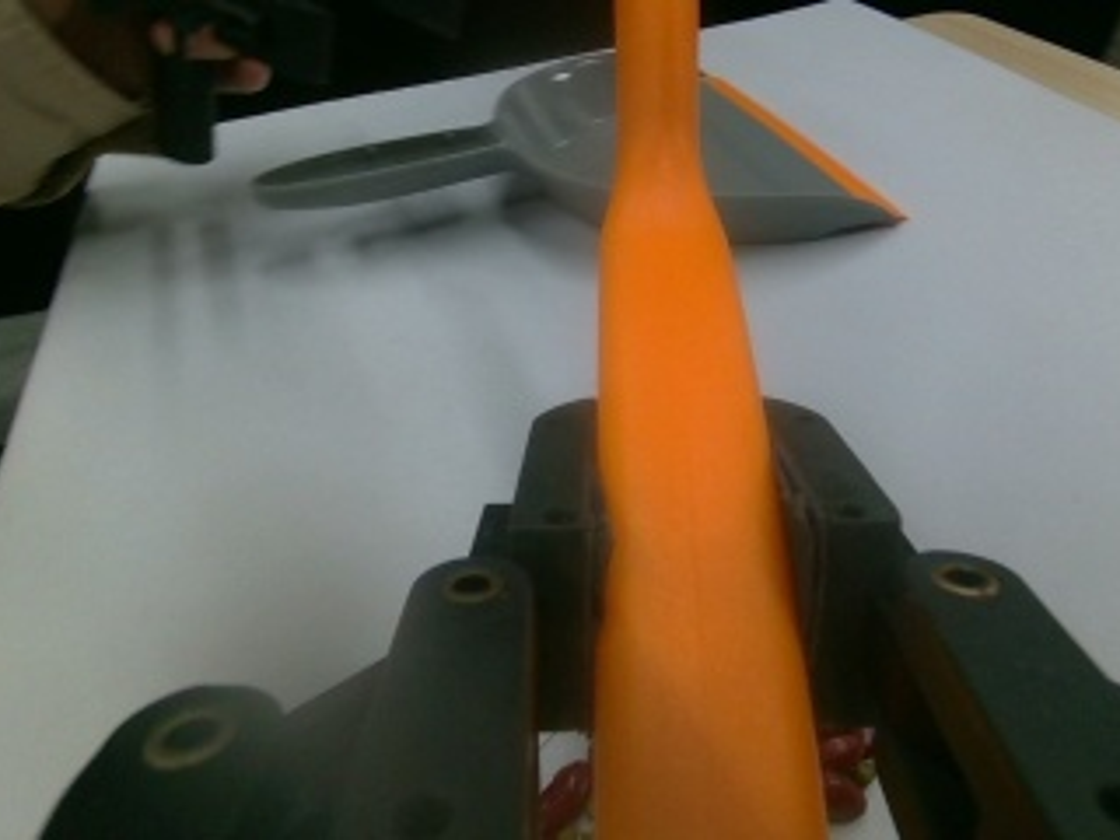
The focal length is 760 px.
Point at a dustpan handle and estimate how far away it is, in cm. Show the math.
Pixel: (383, 169)
Edge pixels: (255, 196), (502, 147)
Apparent span = sqrt((502 - 255)**2 + (196 - 147)**2) = 252 px
Real span ~ 10.0 cm
Distance from the camera = focal length * real span / apparent span = 760 * 10.0 / 252 = 30.2 cm
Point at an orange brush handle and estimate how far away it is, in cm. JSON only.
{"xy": [705, 726], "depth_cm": 7.1}
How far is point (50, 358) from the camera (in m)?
0.287
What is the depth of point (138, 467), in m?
0.243
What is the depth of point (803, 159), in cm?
35.4
